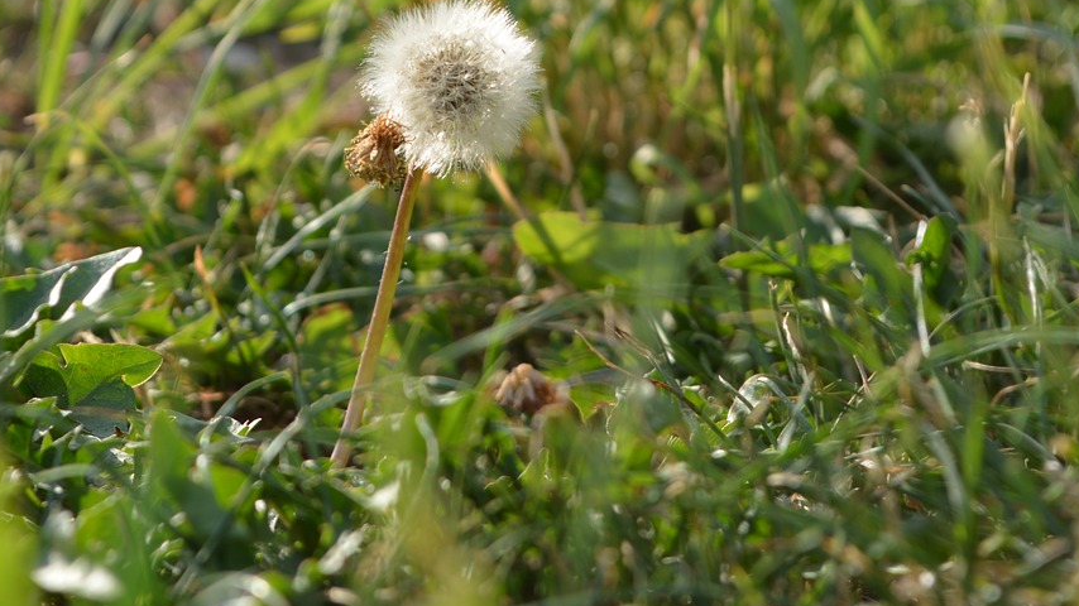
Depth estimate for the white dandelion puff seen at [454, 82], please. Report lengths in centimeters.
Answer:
41.0
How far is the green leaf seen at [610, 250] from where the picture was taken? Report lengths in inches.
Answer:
19.7
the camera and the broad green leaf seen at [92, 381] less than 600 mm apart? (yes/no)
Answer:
yes
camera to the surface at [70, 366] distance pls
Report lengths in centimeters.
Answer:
43.2
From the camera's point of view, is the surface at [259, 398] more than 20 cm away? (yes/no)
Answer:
yes
